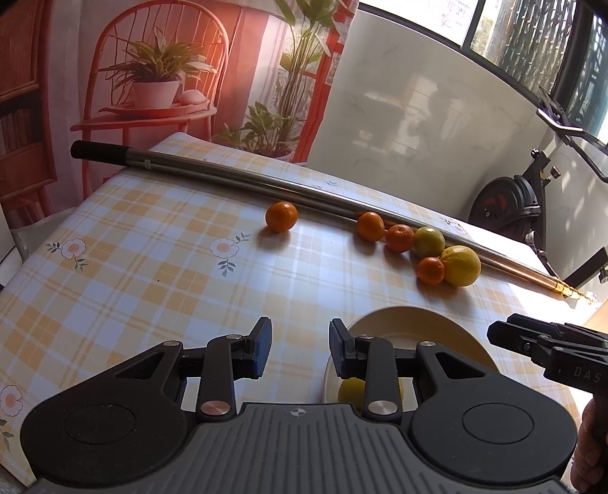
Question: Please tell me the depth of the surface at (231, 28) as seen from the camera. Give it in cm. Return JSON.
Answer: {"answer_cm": 62.0}

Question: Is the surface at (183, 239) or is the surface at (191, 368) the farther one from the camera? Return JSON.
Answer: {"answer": "surface at (183, 239)"}

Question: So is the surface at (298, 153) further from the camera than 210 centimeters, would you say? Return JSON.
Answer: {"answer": false}

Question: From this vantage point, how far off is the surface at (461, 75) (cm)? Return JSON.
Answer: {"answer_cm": 103.9}

